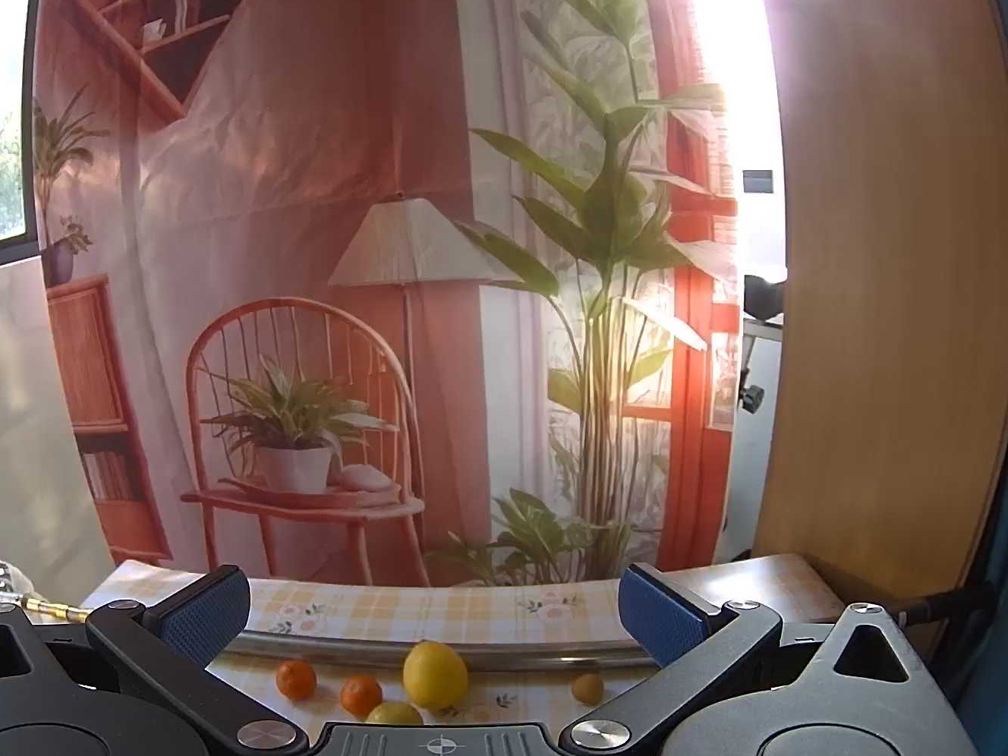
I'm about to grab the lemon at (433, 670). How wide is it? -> Roughly 0.055 metres.
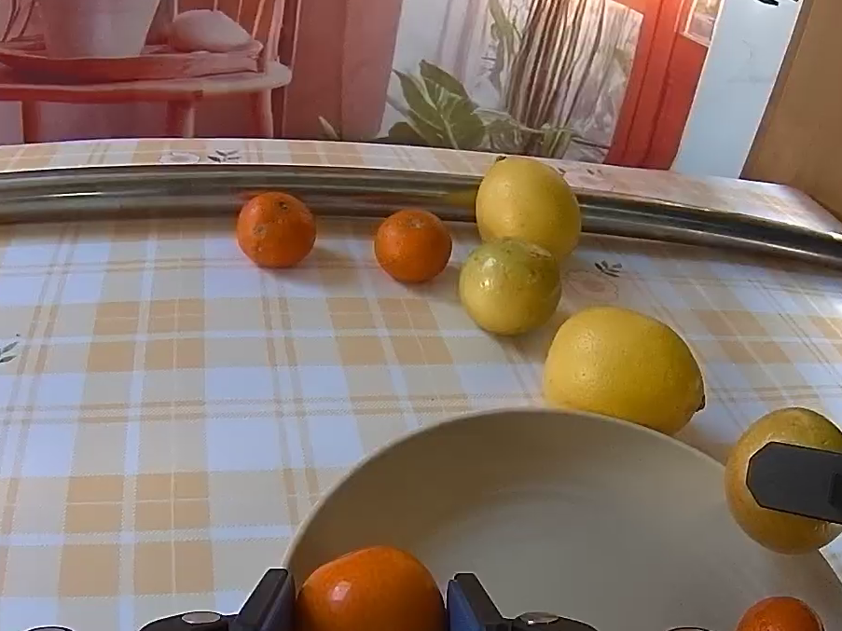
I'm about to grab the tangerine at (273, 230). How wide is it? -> Roughly 0.037 metres.
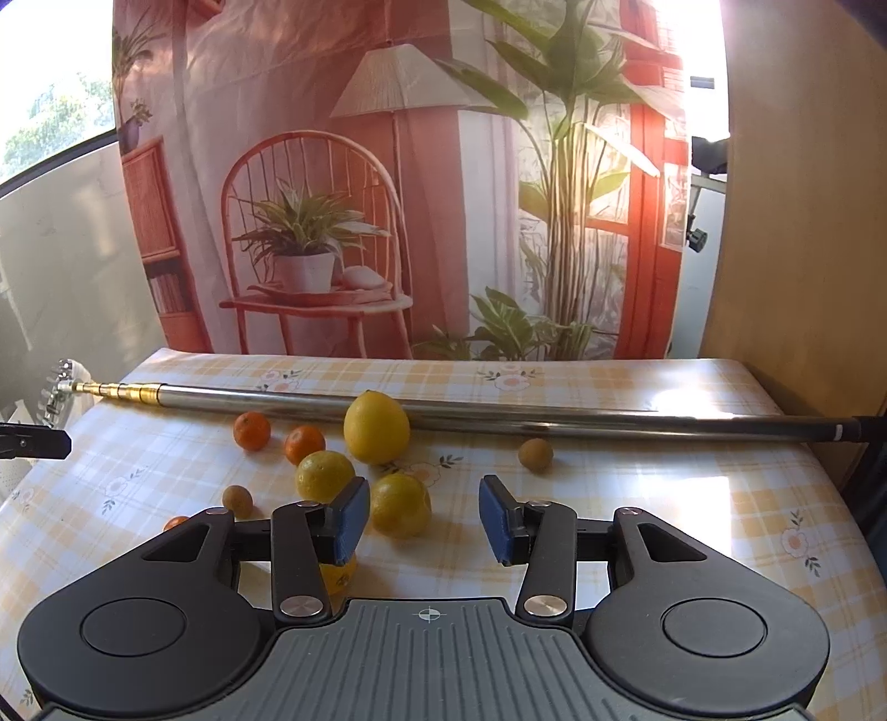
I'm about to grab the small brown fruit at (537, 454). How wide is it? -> Roughly 0.029 metres.
